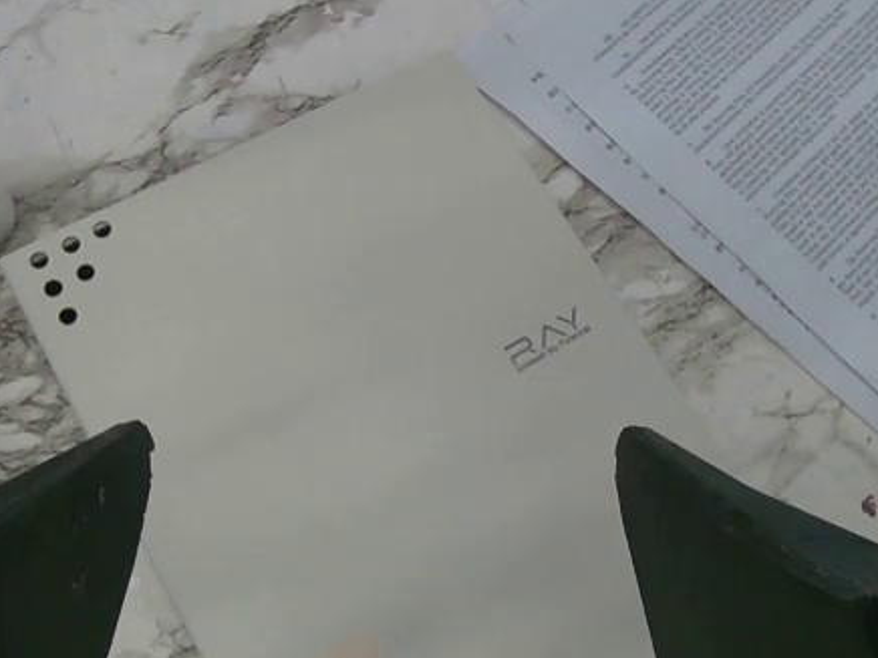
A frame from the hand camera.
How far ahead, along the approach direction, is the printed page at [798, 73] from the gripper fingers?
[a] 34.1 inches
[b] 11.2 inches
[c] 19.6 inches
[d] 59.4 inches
[b] 11.2 inches
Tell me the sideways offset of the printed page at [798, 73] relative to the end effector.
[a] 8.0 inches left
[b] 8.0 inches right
[b] 8.0 inches right
